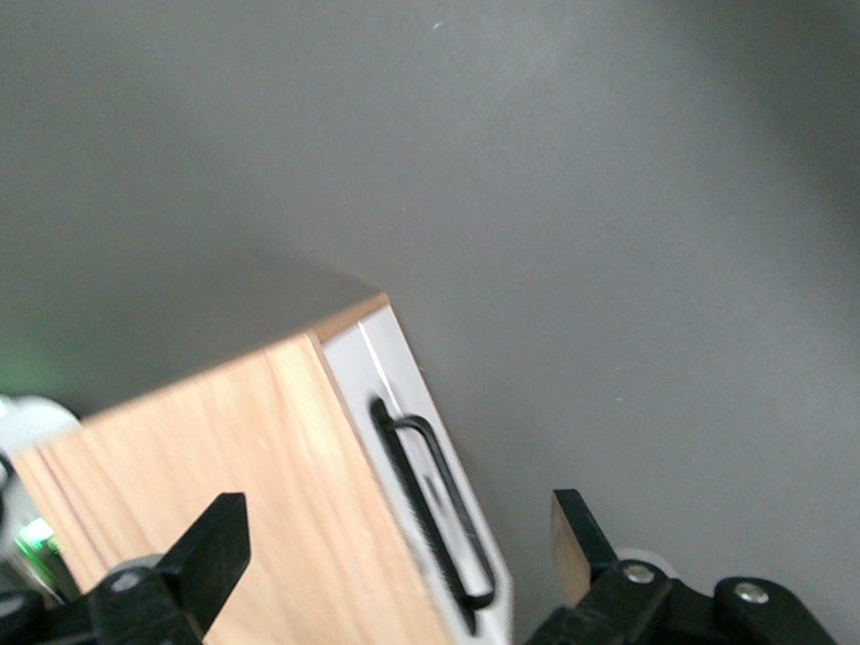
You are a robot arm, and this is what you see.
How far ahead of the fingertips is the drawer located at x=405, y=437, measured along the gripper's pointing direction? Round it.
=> 24 cm
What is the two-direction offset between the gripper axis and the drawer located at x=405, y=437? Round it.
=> left 1 cm, down 4 cm
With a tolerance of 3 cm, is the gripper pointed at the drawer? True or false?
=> false
